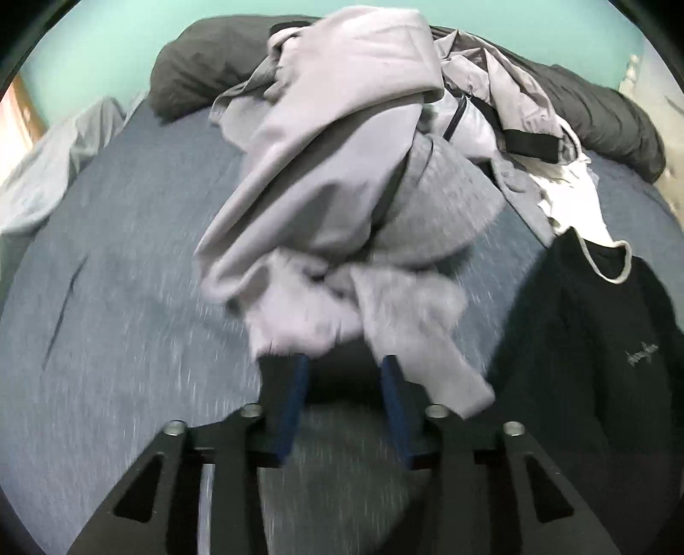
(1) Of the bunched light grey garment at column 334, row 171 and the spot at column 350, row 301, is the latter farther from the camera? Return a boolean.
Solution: True
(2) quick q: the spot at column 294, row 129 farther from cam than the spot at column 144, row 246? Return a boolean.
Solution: False
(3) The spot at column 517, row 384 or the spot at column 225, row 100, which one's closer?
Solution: The spot at column 517, row 384
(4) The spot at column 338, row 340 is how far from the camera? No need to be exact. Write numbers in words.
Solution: Fifteen centimetres
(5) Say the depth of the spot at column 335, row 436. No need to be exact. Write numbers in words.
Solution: Fifteen centimetres
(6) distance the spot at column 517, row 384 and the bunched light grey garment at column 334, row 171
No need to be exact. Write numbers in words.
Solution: Seventeen centimetres
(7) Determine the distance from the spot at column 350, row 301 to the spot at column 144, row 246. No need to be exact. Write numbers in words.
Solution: Twenty-five centimetres
